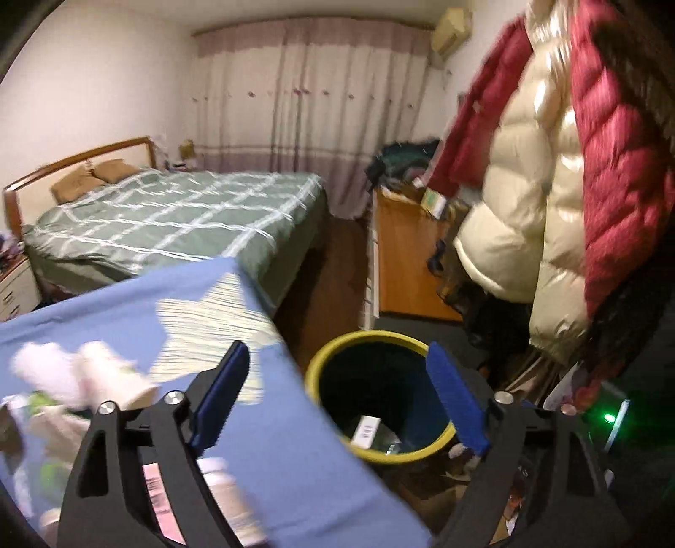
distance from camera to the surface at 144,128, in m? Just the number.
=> 1.974
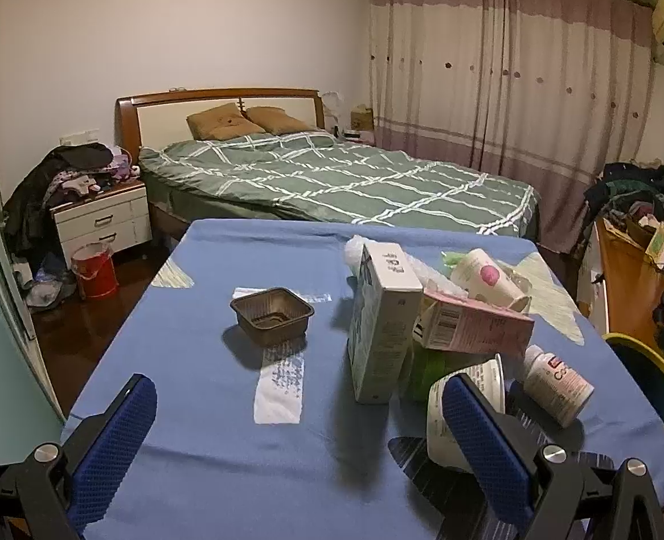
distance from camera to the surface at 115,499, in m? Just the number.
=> 0.171
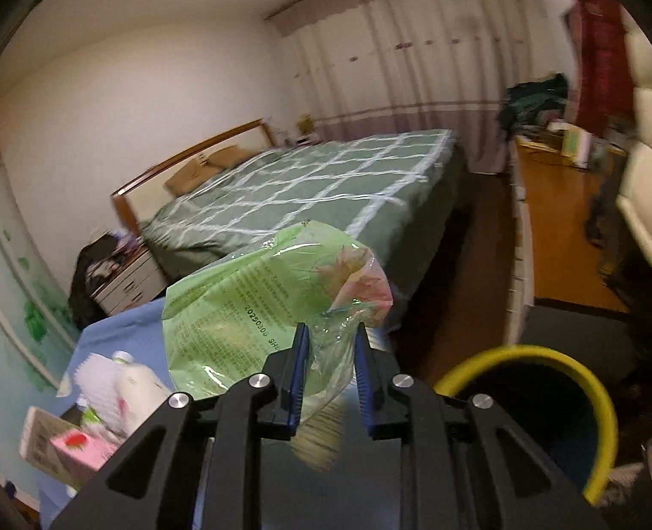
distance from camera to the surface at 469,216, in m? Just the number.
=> 1.817
